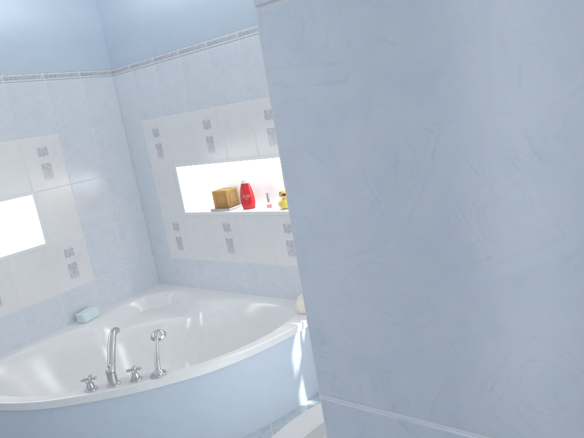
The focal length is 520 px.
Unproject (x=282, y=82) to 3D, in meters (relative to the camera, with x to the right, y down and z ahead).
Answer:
(-0.01, -0.11, 0.41)

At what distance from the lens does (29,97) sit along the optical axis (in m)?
3.23

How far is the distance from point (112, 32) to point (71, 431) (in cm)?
253

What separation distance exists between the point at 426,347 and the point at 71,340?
332 cm

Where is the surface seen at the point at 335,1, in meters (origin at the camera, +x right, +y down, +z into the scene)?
(0.03, -0.15, 0.36)

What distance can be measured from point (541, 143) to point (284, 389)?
8.77 ft

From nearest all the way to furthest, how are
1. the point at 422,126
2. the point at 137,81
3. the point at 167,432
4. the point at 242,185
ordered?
the point at 422,126 → the point at 167,432 → the point at 242,185 → the point at 137,81

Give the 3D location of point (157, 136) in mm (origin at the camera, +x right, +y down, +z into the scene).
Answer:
(-921, -563, 3567)

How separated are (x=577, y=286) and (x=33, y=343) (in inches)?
136

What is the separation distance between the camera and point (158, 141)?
141 inches

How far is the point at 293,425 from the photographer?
1266 millimetres

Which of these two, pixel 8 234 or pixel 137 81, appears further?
pixel 137 81

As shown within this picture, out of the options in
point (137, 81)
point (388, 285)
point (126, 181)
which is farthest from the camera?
point (126, 181)

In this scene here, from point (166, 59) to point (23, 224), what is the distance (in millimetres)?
1411

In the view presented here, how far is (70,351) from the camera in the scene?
3.26 meters

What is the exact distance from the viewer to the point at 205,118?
10.6ft

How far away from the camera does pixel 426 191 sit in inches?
14.1

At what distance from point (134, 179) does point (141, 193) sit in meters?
0.11

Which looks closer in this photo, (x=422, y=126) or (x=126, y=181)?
(x=422, y=126)

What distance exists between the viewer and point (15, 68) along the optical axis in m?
3.16

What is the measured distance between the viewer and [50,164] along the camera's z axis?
333 centimetres

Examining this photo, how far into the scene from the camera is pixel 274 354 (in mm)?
2736
